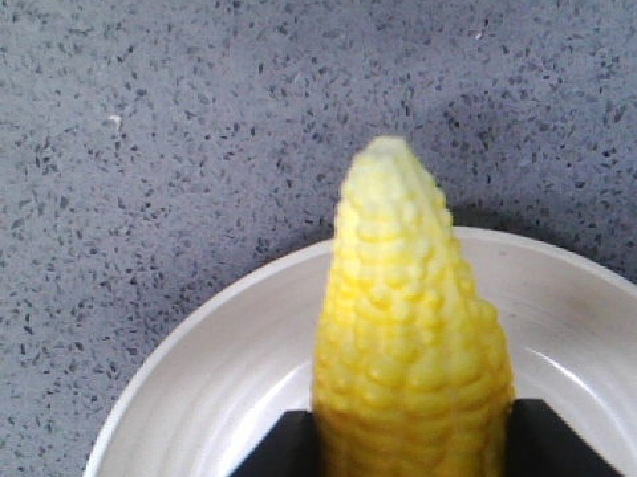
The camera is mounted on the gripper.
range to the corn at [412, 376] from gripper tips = 0.9 inches.
